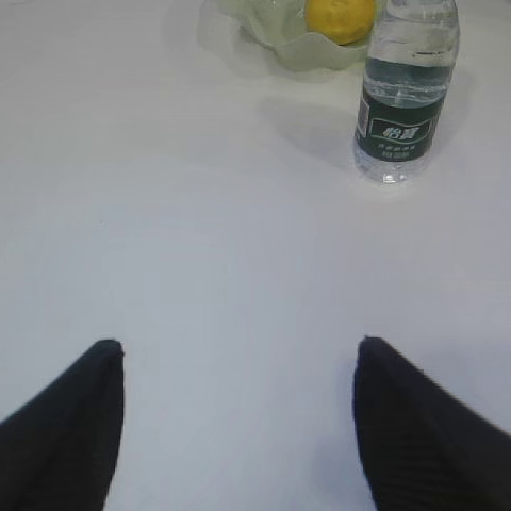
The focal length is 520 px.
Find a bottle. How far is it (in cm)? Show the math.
Position in the image: (415, 32)
Opposite edges: (365, 81), (444, 96)
Span in pixels = sqrt((444 - 365)^2 + (96 - 81)^2) = 80 px
Physical span ≈ 5.3 cm
Distance from the camera = focal length * physical span / span in pixels = 520 * 5.3 / 80 = 34.5 cm
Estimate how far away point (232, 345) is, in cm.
35.1
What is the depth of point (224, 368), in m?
0.342
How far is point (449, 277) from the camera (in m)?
0.367
